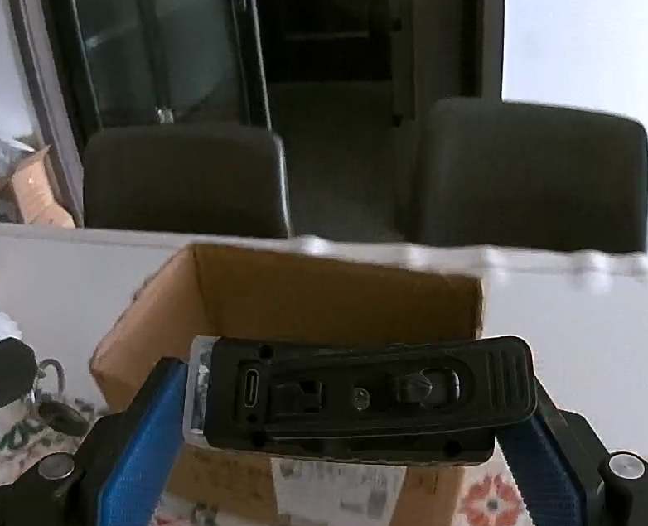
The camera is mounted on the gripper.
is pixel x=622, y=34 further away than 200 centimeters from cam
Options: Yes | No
No
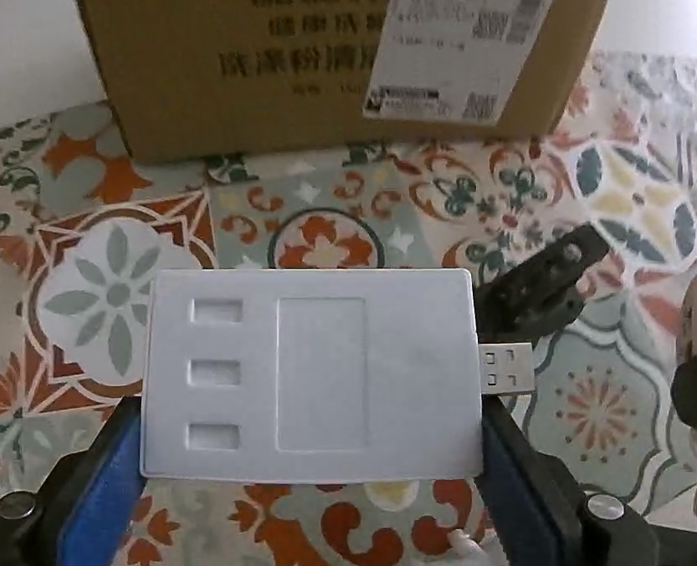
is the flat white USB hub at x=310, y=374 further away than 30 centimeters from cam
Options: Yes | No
No
